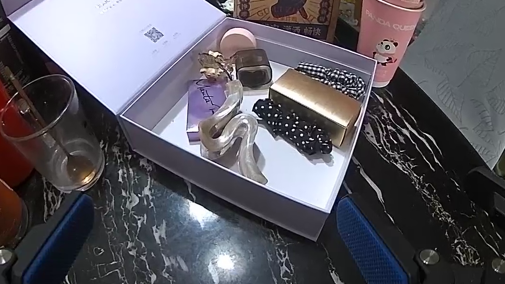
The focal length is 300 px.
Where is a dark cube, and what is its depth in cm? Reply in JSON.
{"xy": [253, 69], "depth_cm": 35.6}
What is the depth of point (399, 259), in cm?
6.2
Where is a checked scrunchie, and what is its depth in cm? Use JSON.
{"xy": [335, 76], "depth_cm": 34.2}
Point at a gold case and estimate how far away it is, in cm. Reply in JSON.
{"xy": [315, 105], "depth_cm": 30.0}
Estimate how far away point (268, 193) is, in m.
0.23
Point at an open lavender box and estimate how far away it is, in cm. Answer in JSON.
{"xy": [216, 188], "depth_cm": 27.2}
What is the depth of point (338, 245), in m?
0.23
